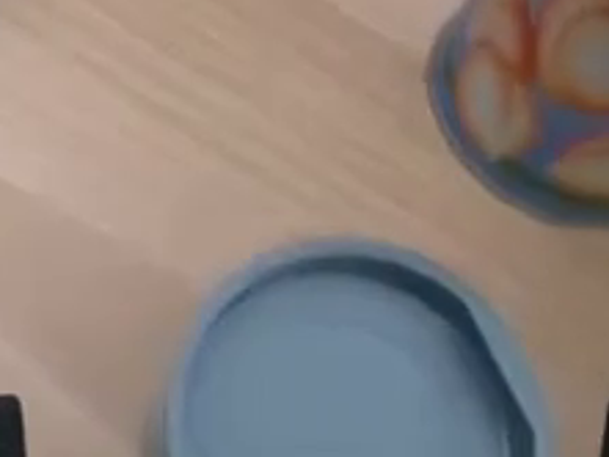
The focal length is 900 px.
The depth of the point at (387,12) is 23cm.
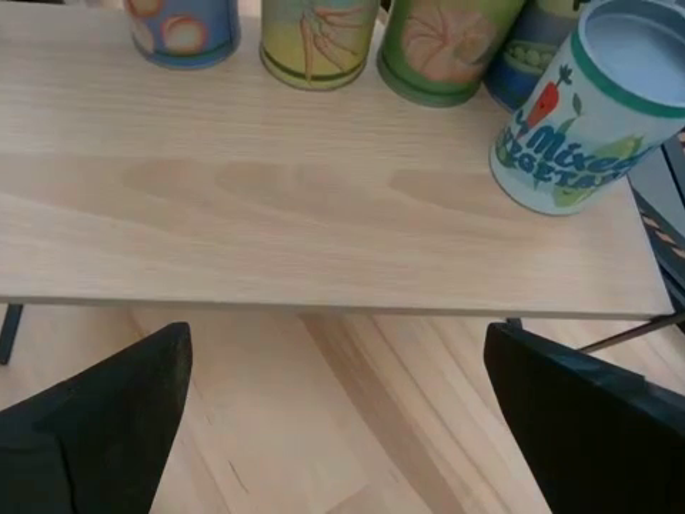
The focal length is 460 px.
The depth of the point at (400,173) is 26cm.
